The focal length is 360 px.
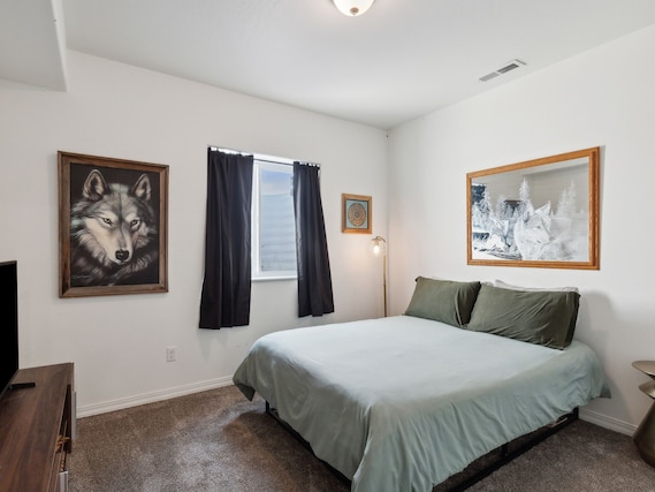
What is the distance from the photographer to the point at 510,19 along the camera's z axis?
7.38 feet

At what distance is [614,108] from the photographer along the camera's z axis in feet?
8.27

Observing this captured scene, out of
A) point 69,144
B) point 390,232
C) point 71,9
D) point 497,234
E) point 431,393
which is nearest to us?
point 431,393

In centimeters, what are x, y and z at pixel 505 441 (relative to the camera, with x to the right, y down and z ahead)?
(90, 98, 181)

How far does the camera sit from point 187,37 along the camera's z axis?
7.92 ft

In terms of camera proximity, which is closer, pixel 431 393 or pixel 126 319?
pixel 431 393

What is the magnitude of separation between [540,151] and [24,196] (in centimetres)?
387

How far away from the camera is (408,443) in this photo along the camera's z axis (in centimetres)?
148

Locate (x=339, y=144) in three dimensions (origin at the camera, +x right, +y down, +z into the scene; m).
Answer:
(0.13, -1.12, 3.96)

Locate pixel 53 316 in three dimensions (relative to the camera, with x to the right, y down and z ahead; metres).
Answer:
(-1.94, 0.50, 2.49)

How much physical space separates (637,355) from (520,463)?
44.6 inches

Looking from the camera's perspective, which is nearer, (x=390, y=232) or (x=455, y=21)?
(x=455, y=21)

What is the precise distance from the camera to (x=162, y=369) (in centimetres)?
290

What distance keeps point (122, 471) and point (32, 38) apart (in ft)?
7.95

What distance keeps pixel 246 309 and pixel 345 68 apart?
2232mm

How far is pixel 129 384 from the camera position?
275 cm

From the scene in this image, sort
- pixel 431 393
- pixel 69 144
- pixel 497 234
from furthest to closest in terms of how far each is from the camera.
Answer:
pixel 497 234
pixel 69 144
pixel 431 393

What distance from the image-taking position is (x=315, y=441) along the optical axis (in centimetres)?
179

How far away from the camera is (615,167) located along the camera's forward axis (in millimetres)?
2522

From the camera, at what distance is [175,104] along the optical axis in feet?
9.71

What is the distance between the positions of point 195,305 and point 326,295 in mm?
1334

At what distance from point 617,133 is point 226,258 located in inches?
123

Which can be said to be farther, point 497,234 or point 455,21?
point 497,234
